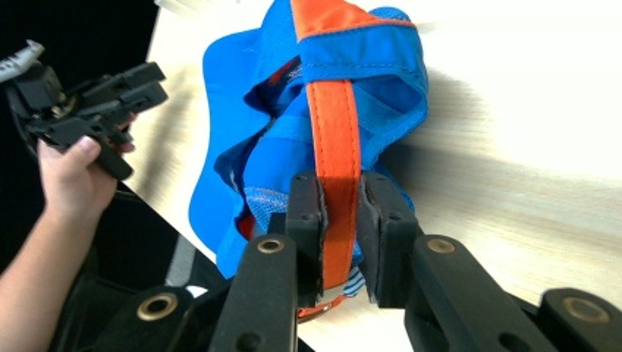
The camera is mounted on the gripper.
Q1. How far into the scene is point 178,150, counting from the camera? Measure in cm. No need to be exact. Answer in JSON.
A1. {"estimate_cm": 38}

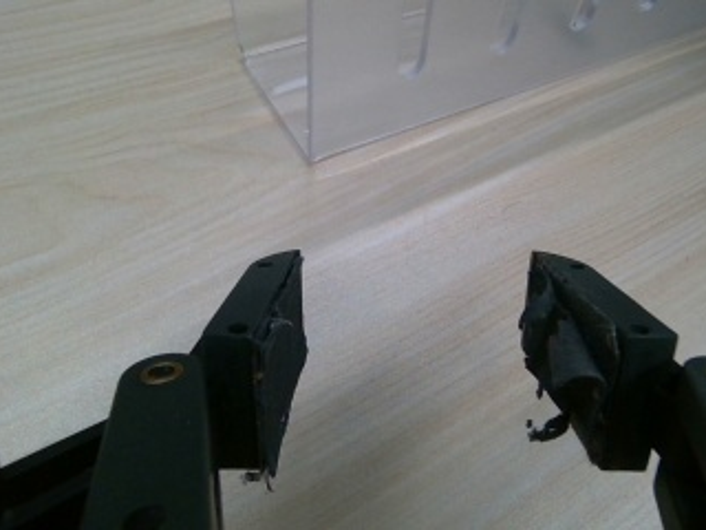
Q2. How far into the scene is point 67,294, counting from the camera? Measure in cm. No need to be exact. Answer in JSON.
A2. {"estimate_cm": 14}

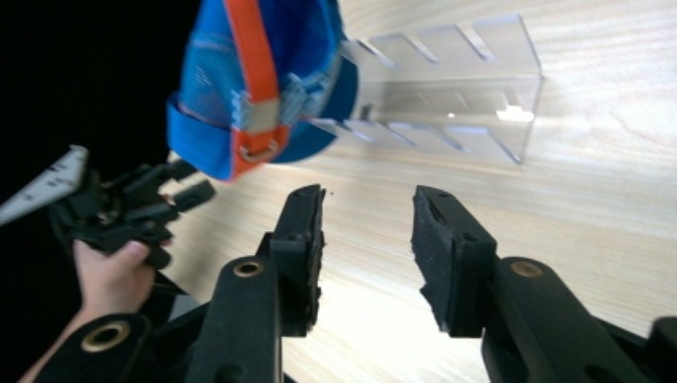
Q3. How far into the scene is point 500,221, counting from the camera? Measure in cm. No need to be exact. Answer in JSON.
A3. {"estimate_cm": 23}

